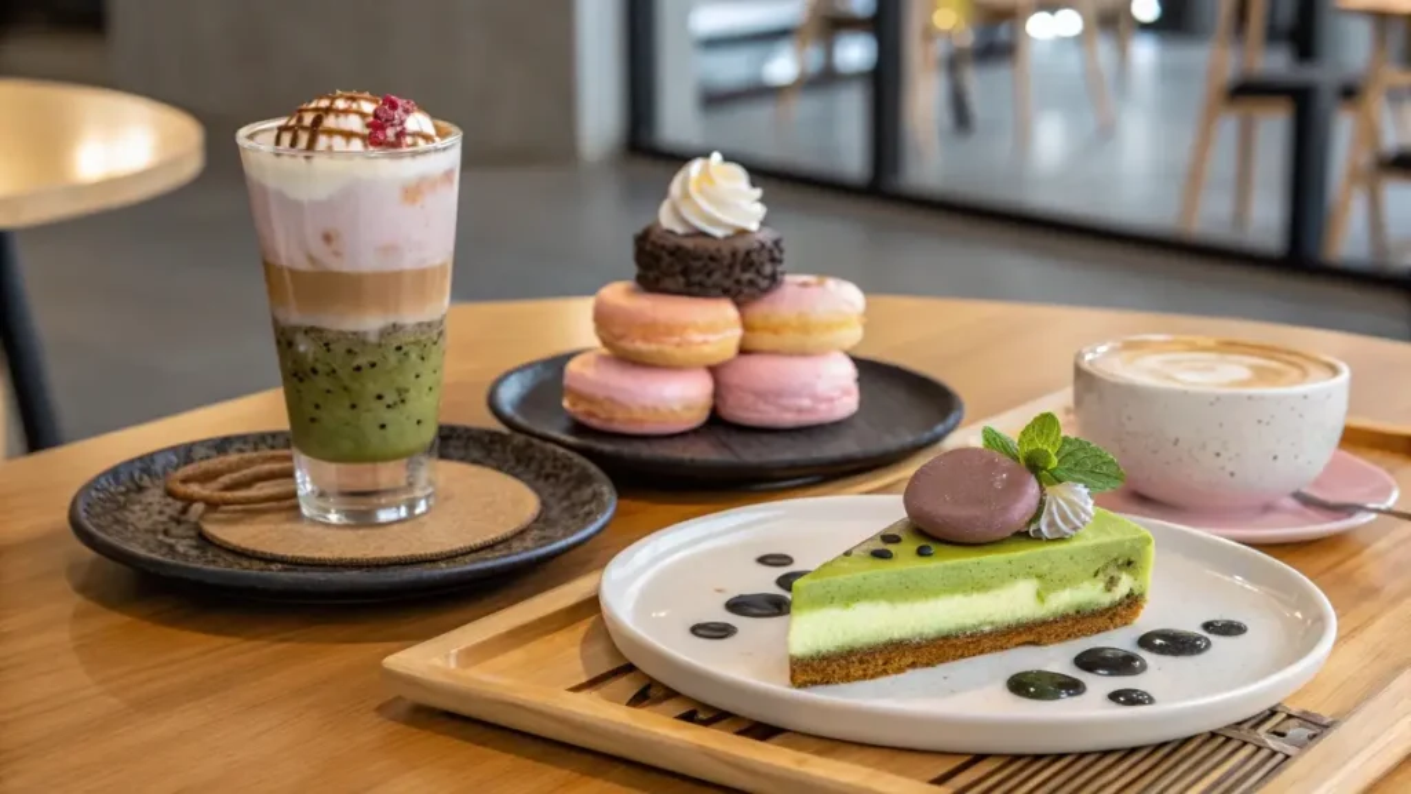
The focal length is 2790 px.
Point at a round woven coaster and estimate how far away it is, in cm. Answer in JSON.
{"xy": [398, 543], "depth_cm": 96.7}
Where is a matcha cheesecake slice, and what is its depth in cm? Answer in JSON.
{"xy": [961, 598], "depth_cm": 87.6}
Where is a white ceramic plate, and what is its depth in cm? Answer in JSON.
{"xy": [979, 683], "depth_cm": 86.1}
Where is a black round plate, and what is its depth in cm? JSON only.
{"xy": [188, 557], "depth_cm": 95.1}
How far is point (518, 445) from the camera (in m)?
1.070
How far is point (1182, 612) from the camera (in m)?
0.910
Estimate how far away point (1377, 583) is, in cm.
96.3
